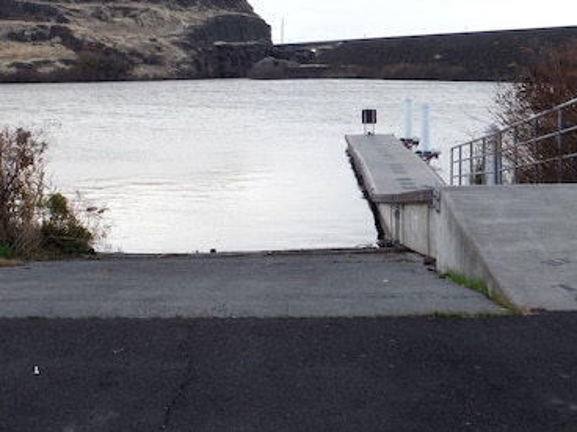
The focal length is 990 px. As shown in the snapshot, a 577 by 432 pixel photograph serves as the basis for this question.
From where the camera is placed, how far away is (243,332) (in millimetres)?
5696

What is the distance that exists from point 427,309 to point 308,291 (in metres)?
1.59

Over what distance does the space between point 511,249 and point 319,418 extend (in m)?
3.94

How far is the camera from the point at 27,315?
20.7 ft

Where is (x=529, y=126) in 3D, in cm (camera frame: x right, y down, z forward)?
(395, -148, 1622)

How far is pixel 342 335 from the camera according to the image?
562 cm

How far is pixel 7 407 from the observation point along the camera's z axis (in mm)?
4406

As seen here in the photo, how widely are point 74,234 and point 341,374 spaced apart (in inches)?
408

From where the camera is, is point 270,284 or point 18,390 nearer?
point 18,390

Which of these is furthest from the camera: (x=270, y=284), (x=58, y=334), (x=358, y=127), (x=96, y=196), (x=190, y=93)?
(x=190, y=93)

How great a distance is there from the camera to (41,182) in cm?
1461

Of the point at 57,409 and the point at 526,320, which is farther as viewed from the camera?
the point at 526,320

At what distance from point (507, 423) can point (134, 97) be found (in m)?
60.6

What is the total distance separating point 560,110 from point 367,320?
7.24 meters

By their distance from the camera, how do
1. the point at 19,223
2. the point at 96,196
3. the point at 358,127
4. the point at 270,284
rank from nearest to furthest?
the point at 270,284 < the point at 19,223 < the point at 96,196 < the point at 358,127

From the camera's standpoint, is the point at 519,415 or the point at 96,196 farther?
the point at 96,196

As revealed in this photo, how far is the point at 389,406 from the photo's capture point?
14.5 feet

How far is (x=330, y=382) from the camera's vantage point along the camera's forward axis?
4.74m

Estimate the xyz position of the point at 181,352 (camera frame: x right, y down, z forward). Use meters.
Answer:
(-0.57, 0.73, 5.28)

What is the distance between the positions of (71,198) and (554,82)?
33.7 feet

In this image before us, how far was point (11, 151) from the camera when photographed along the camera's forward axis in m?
14.1

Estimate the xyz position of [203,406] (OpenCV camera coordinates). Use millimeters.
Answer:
(-378, 840, 4400)

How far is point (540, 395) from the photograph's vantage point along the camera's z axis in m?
4.58
